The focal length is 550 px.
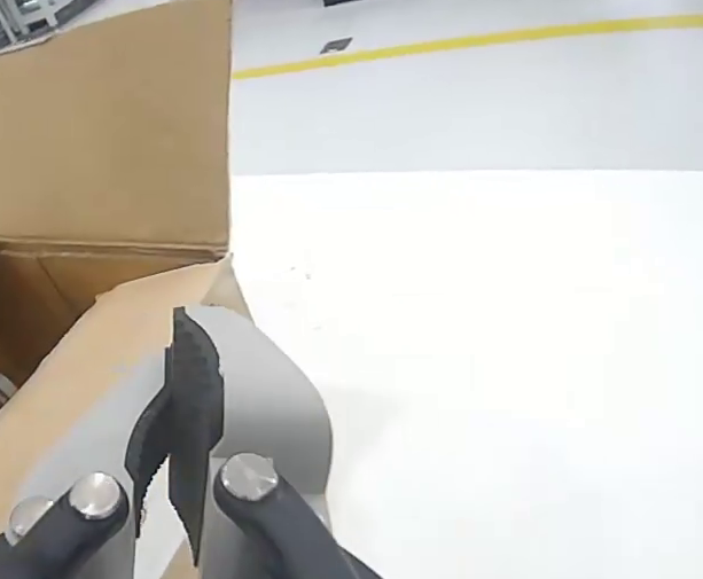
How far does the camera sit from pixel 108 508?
7.2 cm

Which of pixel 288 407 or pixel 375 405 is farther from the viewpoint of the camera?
pixel 375 405

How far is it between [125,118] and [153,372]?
0.785 feet

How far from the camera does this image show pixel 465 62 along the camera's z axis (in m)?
2.10

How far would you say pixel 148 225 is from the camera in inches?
12.11

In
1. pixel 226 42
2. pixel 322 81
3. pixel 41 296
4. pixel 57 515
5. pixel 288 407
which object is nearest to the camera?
pixel 57 515

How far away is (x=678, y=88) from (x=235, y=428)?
76.37 inches

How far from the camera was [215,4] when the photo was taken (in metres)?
0.28

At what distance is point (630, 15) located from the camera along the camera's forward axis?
210.2 centimetres

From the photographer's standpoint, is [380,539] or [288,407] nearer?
[288,407]

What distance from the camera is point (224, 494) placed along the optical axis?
0.08 metres

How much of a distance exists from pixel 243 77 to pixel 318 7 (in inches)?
26.22

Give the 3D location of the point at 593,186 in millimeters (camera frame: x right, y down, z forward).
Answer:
(186, -81, 509)

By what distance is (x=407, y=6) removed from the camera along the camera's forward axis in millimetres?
2597

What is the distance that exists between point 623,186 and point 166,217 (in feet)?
1.21

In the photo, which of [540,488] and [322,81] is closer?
[540,488]

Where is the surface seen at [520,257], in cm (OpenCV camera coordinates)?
(12.1, -2.4, 46.5)

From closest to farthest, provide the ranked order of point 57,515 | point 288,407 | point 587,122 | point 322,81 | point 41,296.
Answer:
point 57,515 < point 288,407 < point 41,296 < point 587,122 < point 322,81

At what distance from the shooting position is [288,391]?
102 mm

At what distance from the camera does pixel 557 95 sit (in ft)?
6.01

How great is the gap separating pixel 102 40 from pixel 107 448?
11.39 inches

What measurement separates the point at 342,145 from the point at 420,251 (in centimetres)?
145.3

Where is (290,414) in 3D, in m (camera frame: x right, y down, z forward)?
(-0.011, 0.022, 0.099)
